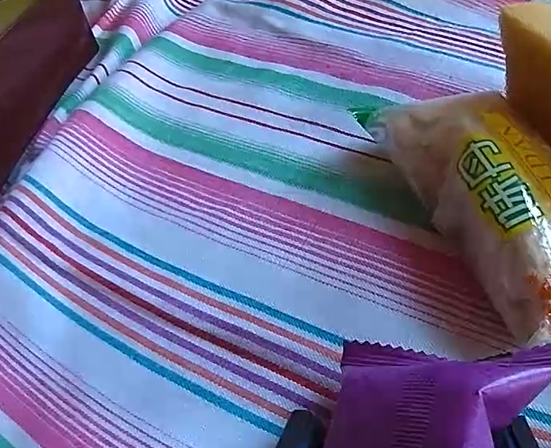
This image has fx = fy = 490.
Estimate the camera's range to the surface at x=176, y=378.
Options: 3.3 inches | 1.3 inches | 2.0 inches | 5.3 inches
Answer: 5.3 inches
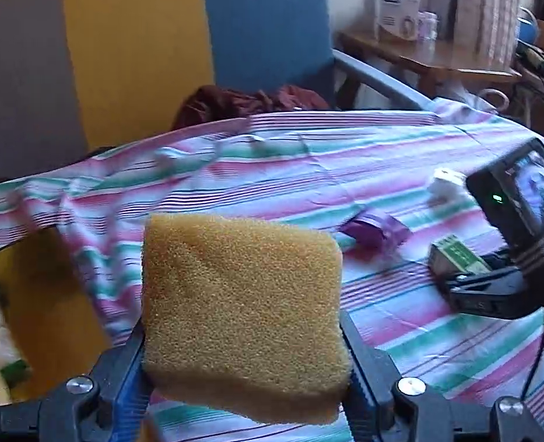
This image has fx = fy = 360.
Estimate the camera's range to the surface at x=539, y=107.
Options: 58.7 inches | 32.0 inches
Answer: 58.7 inches
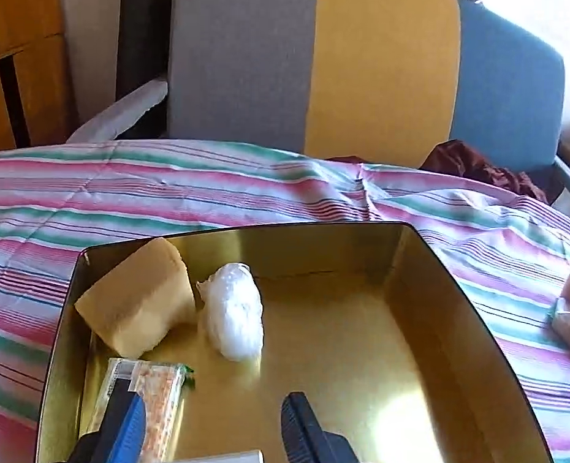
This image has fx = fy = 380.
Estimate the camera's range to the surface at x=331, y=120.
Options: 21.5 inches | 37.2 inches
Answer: 37.2 inches
